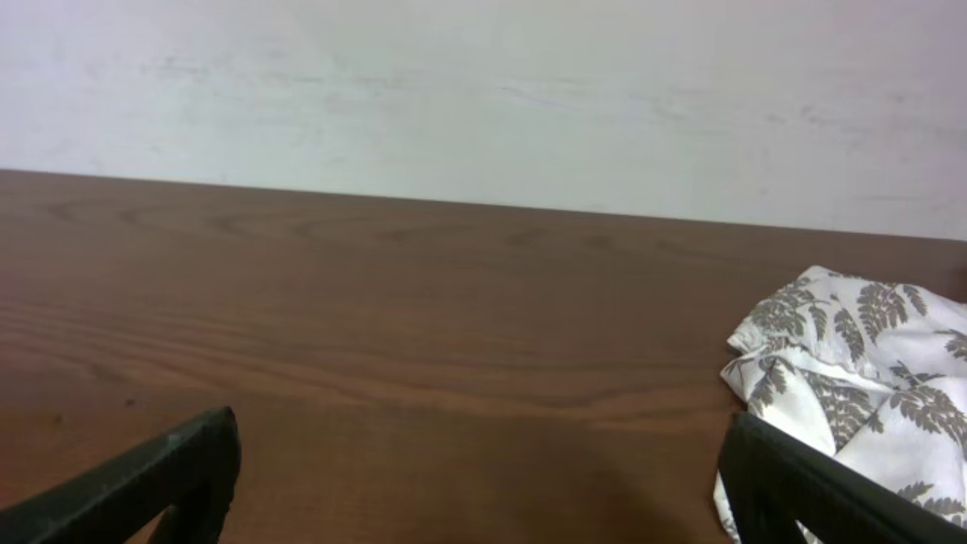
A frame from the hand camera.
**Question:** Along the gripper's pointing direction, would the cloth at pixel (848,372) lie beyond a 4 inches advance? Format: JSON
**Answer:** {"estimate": true}

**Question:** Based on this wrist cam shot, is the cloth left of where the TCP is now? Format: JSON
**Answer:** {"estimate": false}

